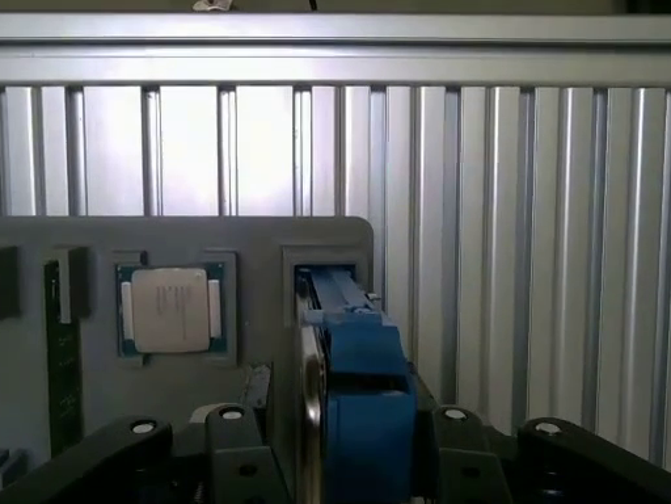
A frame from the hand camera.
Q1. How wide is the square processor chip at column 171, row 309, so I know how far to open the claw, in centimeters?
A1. 5.2 centimeters

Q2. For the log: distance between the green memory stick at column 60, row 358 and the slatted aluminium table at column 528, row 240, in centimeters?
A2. 24.9 centimeters

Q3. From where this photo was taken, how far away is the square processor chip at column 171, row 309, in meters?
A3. 0.254 meters

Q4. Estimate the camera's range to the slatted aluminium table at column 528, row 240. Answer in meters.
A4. 0.279 meters

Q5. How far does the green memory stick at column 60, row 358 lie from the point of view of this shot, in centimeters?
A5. 25.2 centimeters

